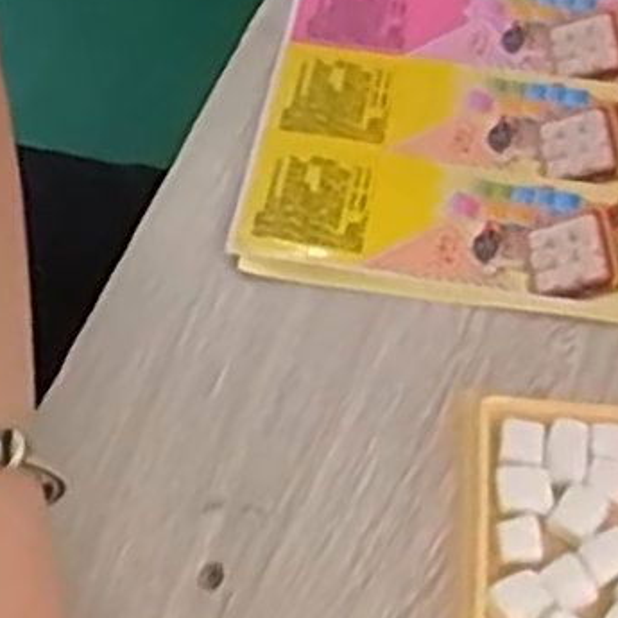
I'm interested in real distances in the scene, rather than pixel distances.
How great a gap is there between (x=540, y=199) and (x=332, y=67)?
8.0cm

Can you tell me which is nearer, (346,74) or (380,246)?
(380,246)

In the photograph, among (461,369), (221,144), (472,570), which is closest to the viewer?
(472,570)

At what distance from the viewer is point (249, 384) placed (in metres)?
0.344

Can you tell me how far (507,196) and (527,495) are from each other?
96mm

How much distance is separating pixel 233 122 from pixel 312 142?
30mm

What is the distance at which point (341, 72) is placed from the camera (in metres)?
0.399

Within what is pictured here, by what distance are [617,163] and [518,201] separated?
1.34 inches

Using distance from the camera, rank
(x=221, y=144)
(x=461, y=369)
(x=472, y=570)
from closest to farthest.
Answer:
(x=472, y=570) < (x=461, y=369) < (x=221, y=144)

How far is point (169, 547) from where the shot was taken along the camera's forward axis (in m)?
0.322

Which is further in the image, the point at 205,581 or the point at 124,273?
the point at 124,273

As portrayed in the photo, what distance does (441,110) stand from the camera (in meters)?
0.391

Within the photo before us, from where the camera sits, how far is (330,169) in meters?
0.376

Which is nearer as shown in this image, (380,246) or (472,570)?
(472,570)

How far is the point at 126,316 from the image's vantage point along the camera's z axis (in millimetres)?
355

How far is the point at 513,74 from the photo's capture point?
40.0cm

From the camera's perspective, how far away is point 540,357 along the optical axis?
350 mm

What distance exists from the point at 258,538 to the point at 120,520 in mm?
35

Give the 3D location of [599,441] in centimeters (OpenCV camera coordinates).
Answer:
(7.3, 3.3, 32.7)

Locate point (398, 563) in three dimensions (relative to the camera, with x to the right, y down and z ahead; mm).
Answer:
(22, 62, 319)

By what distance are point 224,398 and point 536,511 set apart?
3.38 inches

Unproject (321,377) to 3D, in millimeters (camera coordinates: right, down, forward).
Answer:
(3, 18, 345)

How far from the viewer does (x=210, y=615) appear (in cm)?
31.3
